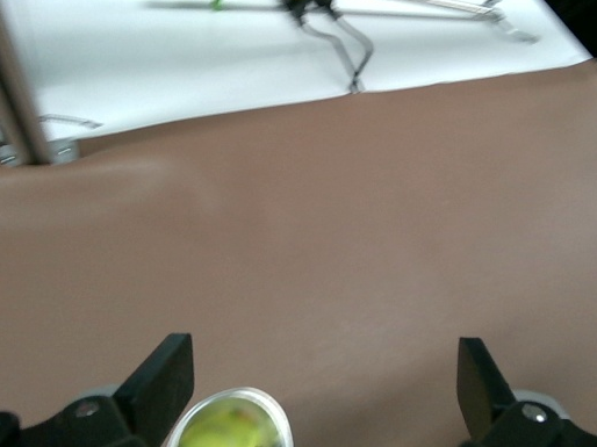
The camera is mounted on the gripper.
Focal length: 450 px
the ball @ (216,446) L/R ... left
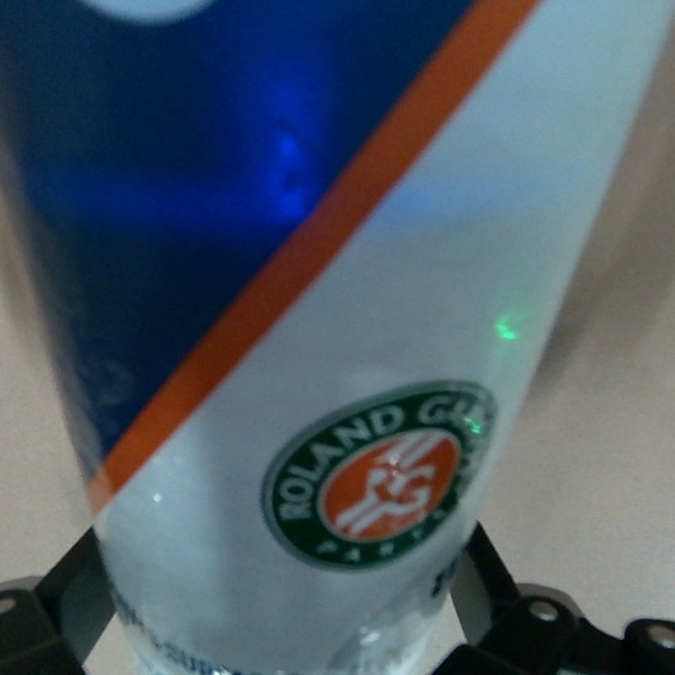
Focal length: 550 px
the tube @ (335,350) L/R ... right
